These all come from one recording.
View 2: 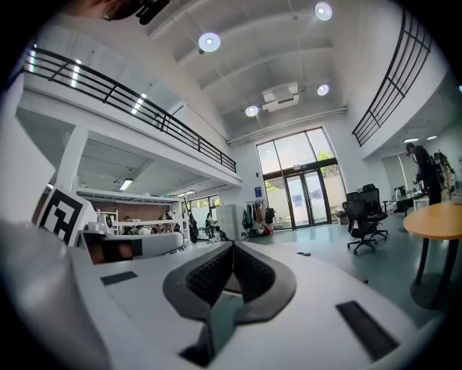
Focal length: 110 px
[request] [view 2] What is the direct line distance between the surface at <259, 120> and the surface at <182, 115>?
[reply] 342 centimetres.
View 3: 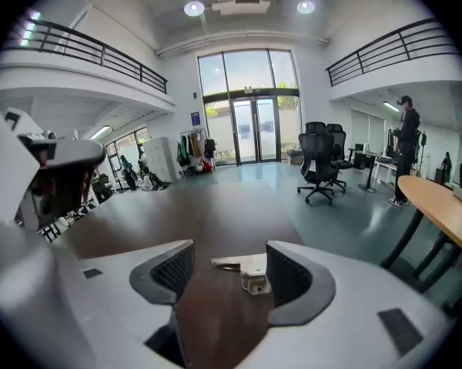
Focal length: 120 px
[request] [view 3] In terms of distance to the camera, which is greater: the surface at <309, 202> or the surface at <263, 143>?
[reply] The surface at <263, 143>.
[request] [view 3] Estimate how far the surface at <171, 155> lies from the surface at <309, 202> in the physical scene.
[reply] 459 centimetres.
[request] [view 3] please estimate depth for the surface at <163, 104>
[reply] 290 centimetres.
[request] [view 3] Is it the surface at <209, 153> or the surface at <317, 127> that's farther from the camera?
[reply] The surface at <209, 153>.
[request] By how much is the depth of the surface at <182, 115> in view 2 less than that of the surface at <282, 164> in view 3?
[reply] 80 centimetres.
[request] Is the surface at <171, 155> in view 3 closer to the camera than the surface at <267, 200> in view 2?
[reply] Yes.
